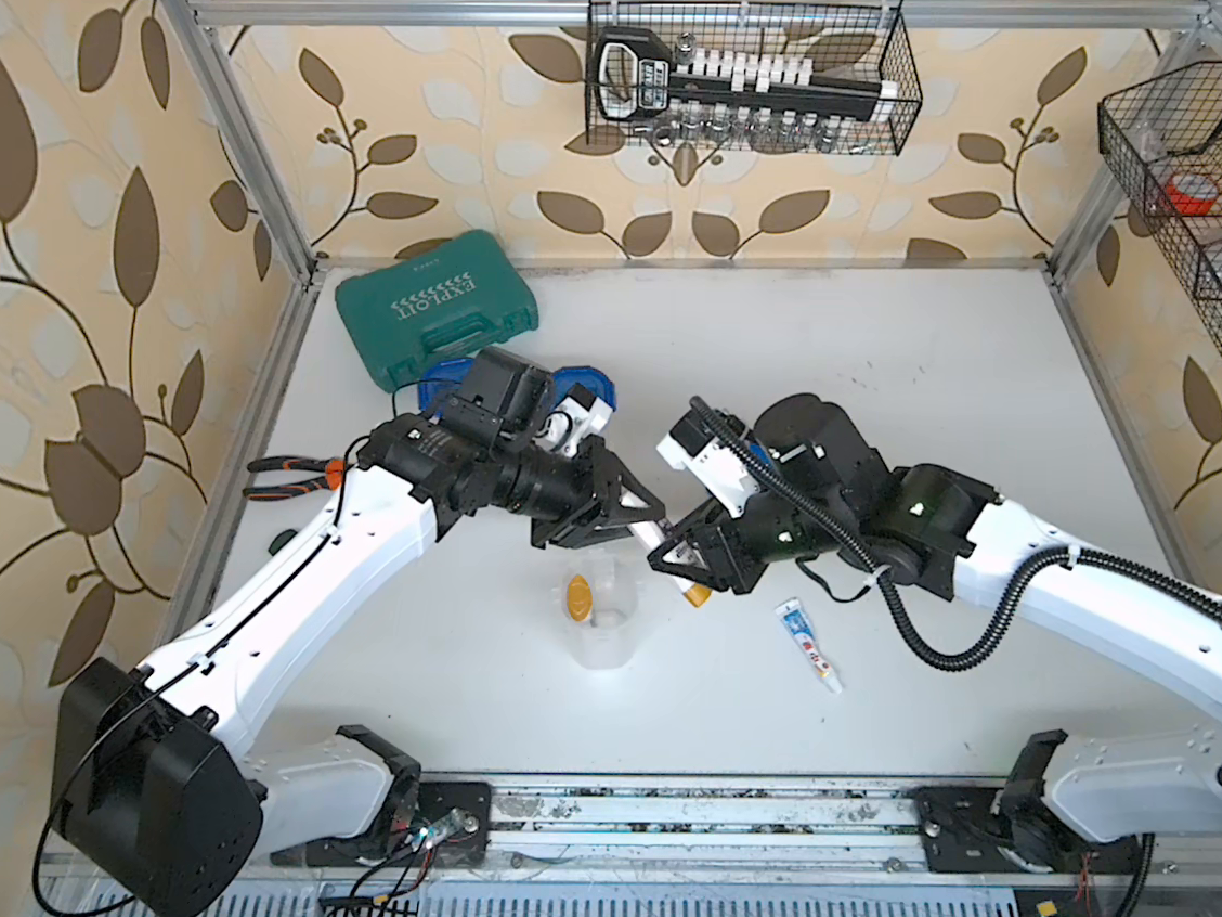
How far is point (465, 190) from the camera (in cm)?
117.6
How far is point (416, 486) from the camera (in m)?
0.535
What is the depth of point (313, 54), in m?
1.015
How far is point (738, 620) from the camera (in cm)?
89.2
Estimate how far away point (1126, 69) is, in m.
1.015
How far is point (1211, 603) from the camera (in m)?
0.460
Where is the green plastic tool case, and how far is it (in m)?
(397, 321), 1.109 m
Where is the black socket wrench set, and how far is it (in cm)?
(678, 84), 86.4 cm
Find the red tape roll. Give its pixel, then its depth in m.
(1191, 192), 0.826 m
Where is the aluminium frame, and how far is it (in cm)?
(208, 20), 95.5 cm
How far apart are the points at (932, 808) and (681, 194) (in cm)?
81.2
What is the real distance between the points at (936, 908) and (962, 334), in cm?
72.0
